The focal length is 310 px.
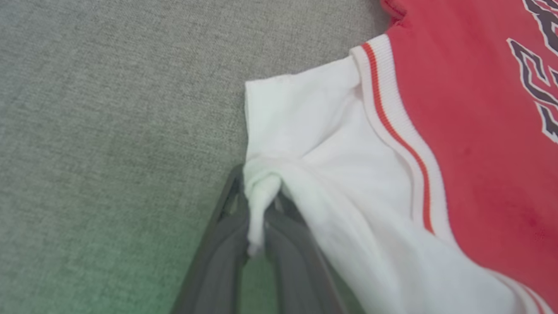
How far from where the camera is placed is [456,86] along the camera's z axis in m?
0.14

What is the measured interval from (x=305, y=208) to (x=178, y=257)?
4.2cm

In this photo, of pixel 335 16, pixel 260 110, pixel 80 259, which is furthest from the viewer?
pixel 335 16

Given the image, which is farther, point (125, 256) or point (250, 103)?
point (250, 103)

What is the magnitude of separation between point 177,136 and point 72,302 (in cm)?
5.7

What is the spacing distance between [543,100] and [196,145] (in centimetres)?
16.6

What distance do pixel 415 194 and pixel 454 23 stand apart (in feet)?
0.34

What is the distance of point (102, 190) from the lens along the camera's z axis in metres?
0.10

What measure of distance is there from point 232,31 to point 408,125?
0.271 feet

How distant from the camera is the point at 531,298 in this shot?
113 millimetres

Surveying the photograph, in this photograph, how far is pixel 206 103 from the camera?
113 millimetres

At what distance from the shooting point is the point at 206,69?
11.8 cm

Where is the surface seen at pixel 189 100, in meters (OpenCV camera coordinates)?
(-0.033, -0.021, 0.112)

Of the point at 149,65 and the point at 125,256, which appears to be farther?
the point at 149,65

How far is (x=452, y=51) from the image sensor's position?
148 millimetres

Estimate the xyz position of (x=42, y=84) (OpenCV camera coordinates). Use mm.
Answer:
(-84, -25, 102)

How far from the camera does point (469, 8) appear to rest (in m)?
0.17

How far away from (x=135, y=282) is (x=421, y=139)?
0.11 meters

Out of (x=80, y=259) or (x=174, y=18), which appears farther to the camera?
(x=174, y=18)

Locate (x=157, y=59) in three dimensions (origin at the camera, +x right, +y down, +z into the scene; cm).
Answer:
(-4.8, -3.8, 11.5)

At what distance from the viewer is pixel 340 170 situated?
0.11m

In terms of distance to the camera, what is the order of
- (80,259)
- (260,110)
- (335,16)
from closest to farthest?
(80,259)
(260,110)
(335,16)

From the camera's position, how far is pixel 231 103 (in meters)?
0.12
